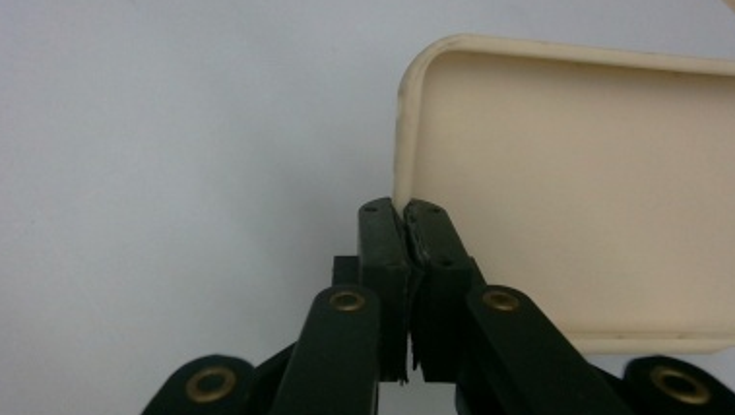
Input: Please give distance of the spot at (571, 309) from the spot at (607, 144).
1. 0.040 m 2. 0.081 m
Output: 1
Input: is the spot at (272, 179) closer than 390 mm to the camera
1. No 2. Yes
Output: 2
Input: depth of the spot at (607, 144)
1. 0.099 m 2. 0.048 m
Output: 1
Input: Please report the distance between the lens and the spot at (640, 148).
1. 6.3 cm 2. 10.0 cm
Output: 2
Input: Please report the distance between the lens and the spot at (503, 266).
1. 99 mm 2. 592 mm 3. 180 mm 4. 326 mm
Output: 1
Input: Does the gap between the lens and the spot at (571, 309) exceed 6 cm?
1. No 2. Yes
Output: 2
